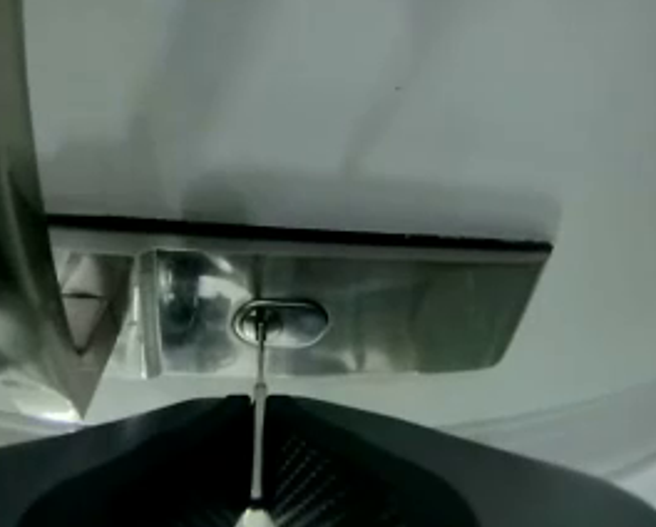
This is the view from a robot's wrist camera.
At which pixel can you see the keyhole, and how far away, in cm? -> (284, 324), 15 cm
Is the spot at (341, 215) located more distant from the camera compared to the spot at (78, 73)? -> yes
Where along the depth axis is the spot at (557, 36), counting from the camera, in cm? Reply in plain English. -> The spot at (557, 36) is at a depth of 13 cm.
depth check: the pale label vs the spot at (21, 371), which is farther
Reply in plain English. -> I don't see the pale label anywhere in the frame.
